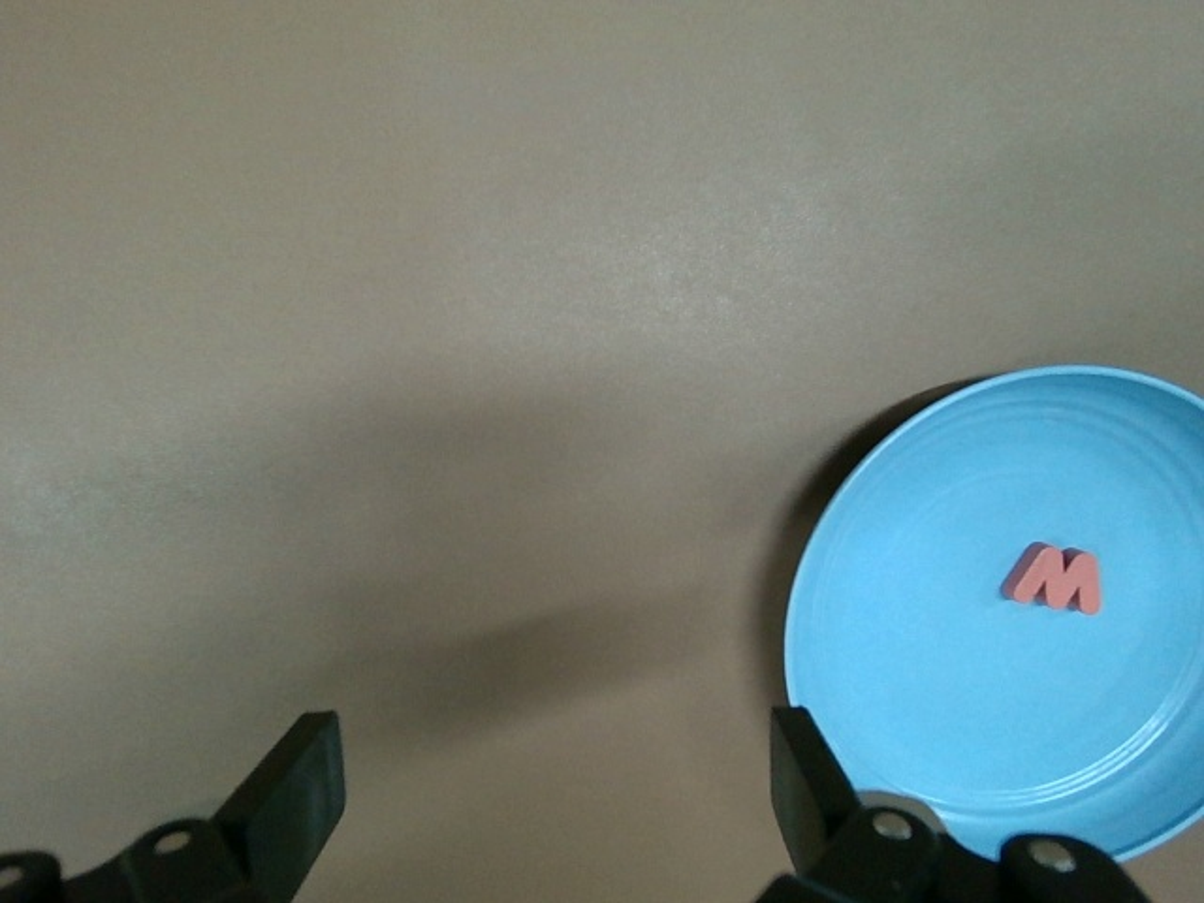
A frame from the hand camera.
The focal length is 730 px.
| the red letter length (centimetres) | 3.3 |
| the red letter width (centimetres) | 2.3 |
| distance from camera to the red letter (centimetres) | 27.5 |
